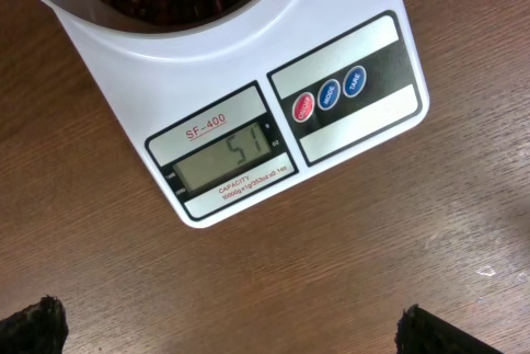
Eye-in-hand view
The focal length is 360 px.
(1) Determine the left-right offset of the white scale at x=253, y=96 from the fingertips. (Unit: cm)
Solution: right: 0.8
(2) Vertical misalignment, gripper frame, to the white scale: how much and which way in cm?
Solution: up: 3.8
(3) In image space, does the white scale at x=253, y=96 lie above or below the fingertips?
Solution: above
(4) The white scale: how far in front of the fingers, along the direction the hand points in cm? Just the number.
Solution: 11.8
